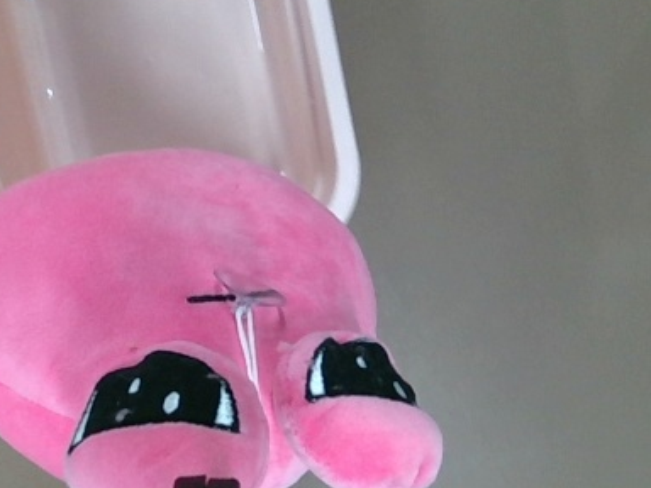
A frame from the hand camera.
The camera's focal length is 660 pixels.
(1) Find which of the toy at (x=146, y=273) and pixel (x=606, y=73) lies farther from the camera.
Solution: pixel (x=606, y=73)
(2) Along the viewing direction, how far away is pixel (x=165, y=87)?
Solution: 50.5 cm
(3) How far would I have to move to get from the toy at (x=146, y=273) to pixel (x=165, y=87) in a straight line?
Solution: 32.8 cm
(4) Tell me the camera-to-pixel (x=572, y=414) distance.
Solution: 56.2 cm
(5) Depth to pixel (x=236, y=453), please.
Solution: 16.3 cm
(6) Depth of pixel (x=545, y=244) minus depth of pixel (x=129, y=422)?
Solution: 39.0 cm
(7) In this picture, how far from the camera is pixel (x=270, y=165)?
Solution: 51.9 cm
